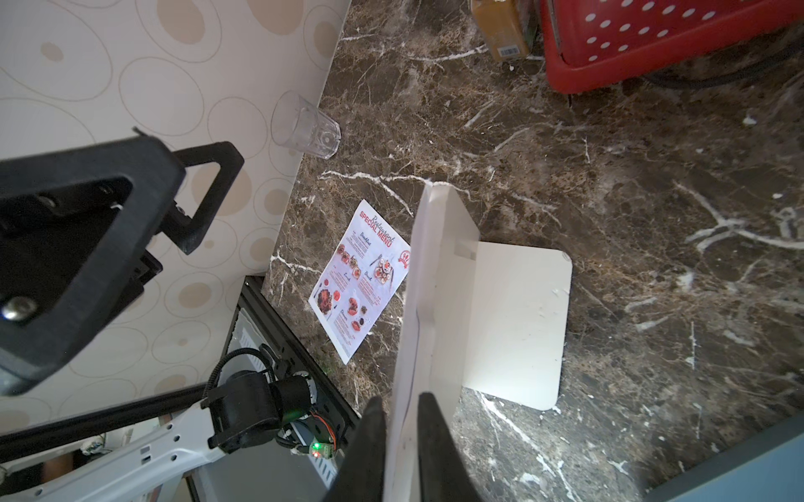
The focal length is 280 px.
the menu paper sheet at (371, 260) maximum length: 21 centimeters.
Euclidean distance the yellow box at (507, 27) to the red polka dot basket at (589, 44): 9 centimeters.
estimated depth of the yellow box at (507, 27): 28 centimeters.
